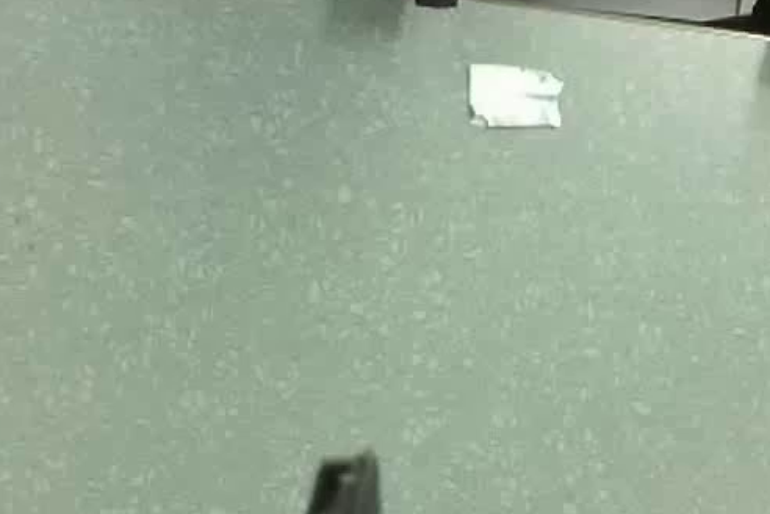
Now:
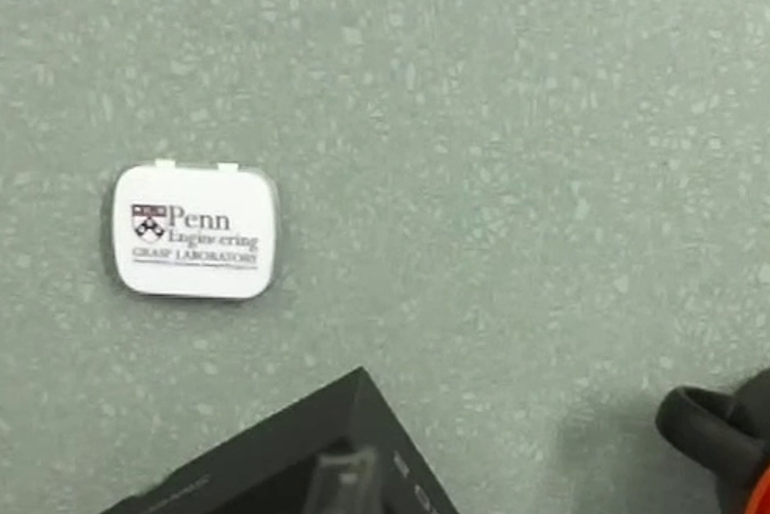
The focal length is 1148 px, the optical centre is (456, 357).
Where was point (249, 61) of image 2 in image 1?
out of view
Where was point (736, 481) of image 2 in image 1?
out of view
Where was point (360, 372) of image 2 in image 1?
out of view
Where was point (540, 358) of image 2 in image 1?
out of view
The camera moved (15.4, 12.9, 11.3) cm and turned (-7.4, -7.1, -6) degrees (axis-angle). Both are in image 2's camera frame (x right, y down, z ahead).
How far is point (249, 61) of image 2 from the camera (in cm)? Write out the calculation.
Same point in image 1: out of view, so can't triangulate
Estimated depth ≈ 42.3 cm
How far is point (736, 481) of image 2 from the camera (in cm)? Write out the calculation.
Same point in image 1: out of view, so can't triangulate
Estimated depth ≈ 38.8 cm
